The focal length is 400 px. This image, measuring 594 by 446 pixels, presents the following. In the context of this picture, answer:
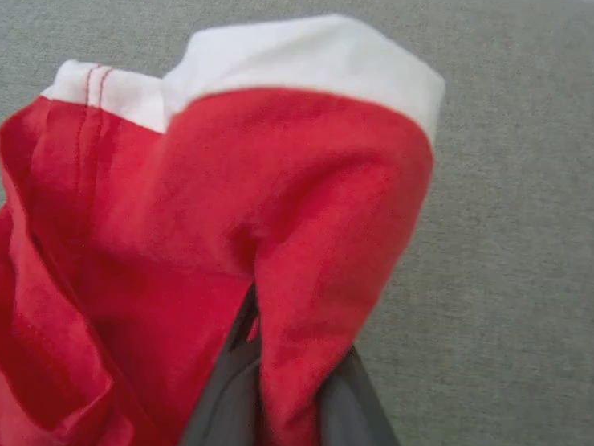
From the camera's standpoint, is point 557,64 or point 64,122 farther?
point 557,64

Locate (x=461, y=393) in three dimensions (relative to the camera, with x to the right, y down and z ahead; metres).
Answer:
(0.062, 0.064, 0.143)

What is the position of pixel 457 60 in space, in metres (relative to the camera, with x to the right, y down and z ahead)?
(0.092, -0.092, 0.241)

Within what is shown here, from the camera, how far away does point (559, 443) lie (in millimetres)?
135

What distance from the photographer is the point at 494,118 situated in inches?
8.46

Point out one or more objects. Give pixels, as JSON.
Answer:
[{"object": "garment", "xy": [163, 274]}]

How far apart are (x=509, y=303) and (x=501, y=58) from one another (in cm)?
15.5

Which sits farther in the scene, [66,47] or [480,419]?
[66,47]

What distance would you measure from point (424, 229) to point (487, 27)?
160 millimetres

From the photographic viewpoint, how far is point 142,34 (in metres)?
0.255

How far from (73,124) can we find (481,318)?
17.9 cm

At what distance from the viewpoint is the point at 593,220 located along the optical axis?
182 mm

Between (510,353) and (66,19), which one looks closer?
(510,353)

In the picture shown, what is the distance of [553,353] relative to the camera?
5.94 inches

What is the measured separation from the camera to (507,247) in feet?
0.569

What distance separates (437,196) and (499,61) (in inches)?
4.34

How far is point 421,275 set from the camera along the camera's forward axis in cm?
16.6

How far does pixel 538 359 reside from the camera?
15.0 cm
